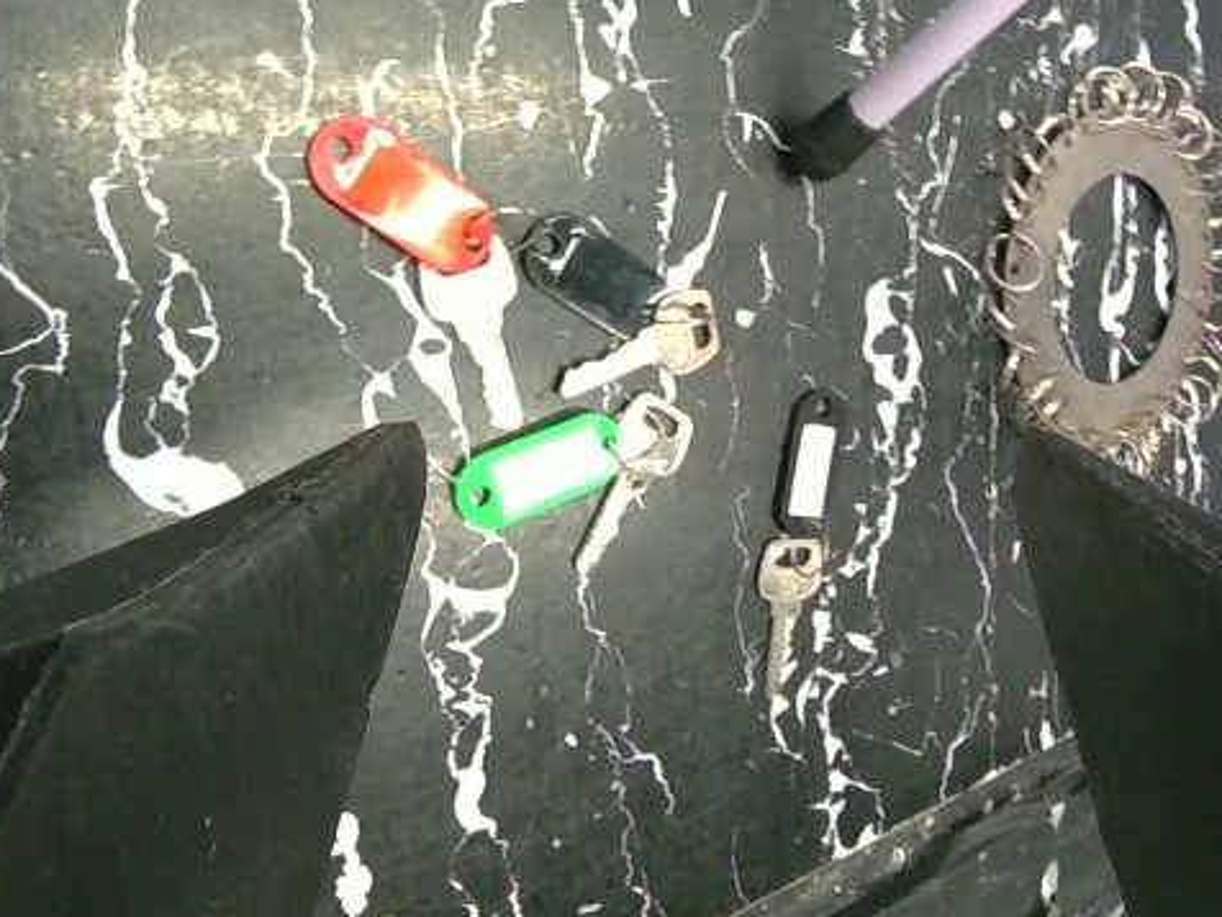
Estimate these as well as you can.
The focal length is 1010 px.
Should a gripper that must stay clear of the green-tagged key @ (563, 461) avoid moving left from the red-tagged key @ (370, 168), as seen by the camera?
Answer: No
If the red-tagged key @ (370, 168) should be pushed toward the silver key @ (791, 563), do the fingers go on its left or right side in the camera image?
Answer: Left
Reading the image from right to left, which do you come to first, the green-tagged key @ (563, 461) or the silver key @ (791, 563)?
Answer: The silver key
